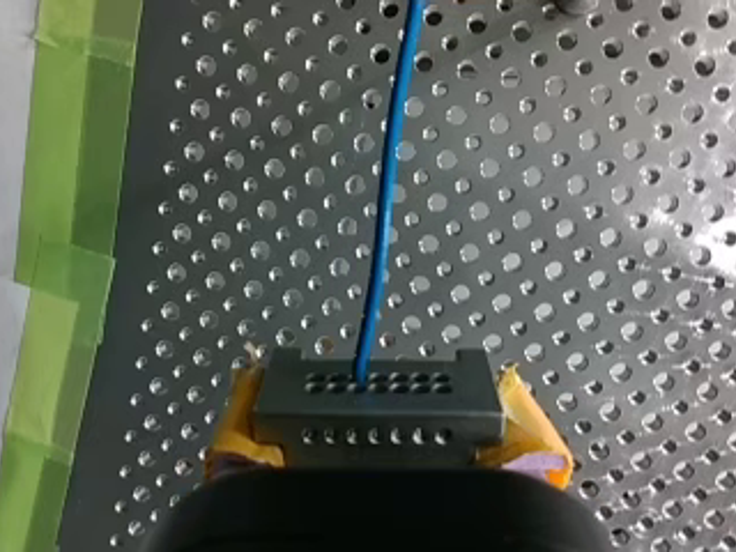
Q1. camera to the connector at 380,399 distance pls
Give it in centimetres. Roughly is fine.
A1. 12 centimetres

Q2. camera to the spot at pixel 44,518 distance pls
Give it in centimetres. Roughly is fine.
A2. 37 centimetres

Q3. camera to the spot at pixel 44,327 distance pls
Give it in centimetres. Roughly is fine.
A3. 36 centimetres

